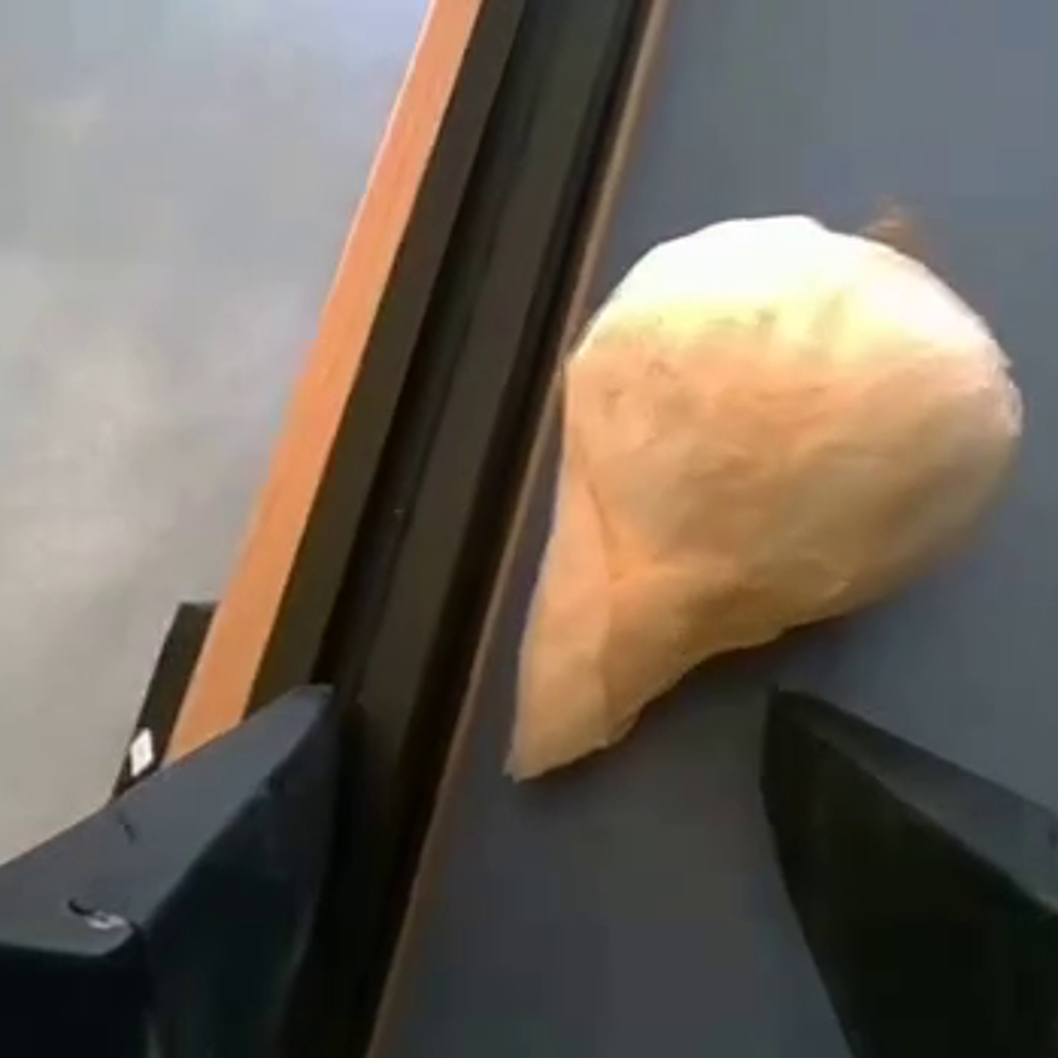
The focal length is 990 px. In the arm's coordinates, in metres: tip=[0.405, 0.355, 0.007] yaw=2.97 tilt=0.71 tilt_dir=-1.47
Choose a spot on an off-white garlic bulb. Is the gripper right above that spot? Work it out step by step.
Off-white garlic bulb: pixel (789, 392)
Where the gripper would land: (563, 726)
Error right in the image ≈ 0.025 m
Error up in the image ≈ 0.022 m
Image right, in the arm's axes = (cos(yaw), sin(yaw)) = (cos(2.97), sin(2.97)) = (-0.985, 0.171)
Image up, in the arm's axes = (-sin(yaw), cos(yaw)) = (-0.171, -0.985)
Move = error right · image right + error up · image up = 0.025 · (-0.985, 0.171) + 0.022 · (-0.171, -0.985) = (-0.028, -0.017) m
Target = tip + move = (0.405, 0.355) + (-0.028, -0.017) = (0.377, 0.338) m
Distance to move = √((-0.028)² + (-0.017)²) = 0.033 m
Lined up (within 0.02 m)? 0.033 ≥ 0.02, so no
